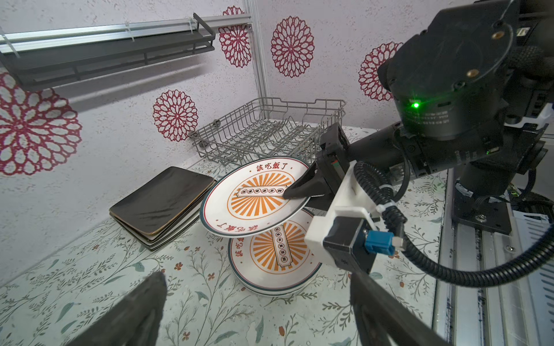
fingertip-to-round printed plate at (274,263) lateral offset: Right: 2.7cm
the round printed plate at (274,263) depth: 33.9cm
